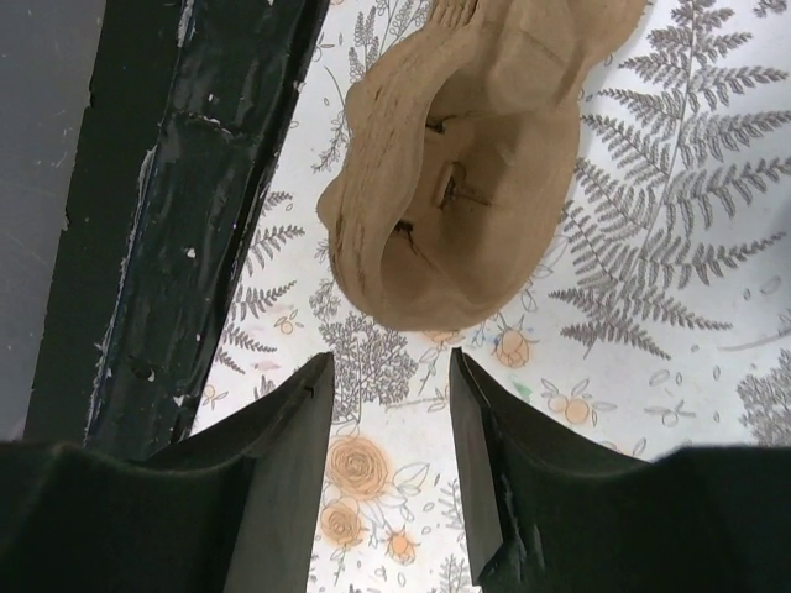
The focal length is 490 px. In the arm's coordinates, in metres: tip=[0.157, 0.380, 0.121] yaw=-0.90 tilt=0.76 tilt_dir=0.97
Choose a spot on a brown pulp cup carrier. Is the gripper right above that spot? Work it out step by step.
Brown pulp cup carrier: at (443, 203)
Where the gripper would land: (418, 338)
Gap right in the picture ~ 0.000 m
Gap up in the picture ~ 0.053 m
Picture right, in the arm's axes = (cos(yaw), sin(yaw)) = (cos(-0.90), sin(-0.90)) = (0.622, -0.783)
Picture up, in the arm's axes = (-sin(yaw), cos(yaw)) = (0.783, 0.622)
Move = gap right * picture right + gap up * picture up = 0.000 * (0.622, -0.783) + 0.053 * (0.783, 0.622) = (0.041, 0.033) m
New position = tip + move = (0.157, 0.380) + (0.041, 0.033) = (0.198, 0.413) m
Distance to move = sqrt(0.041**2 + 0.033**2) = 0.053 m
Lined up (within 0.02 m)? 0.053 >= 0.02, so no
